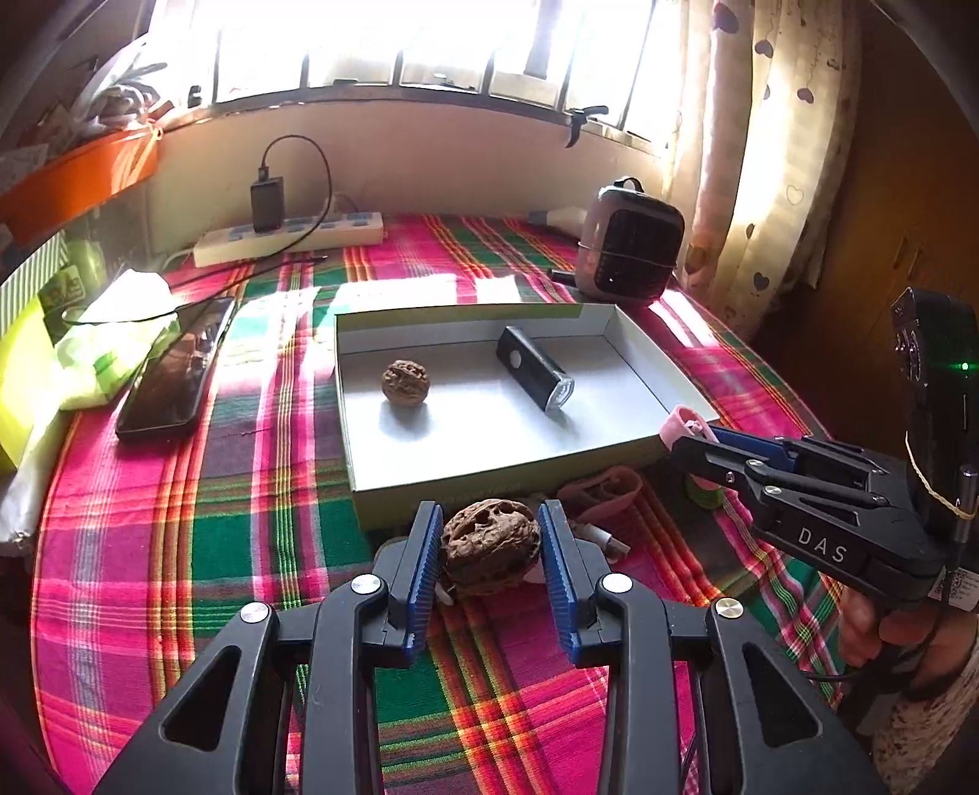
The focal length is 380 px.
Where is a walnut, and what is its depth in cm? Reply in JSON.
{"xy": [491, 542], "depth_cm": 10.2}
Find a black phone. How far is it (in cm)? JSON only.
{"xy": [168, 388], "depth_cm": 20.6}
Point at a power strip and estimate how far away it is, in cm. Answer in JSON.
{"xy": [232, 244], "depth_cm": 34.8}
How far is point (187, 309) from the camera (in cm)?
27.0
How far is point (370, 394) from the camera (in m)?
0.237
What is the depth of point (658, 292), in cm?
39.4
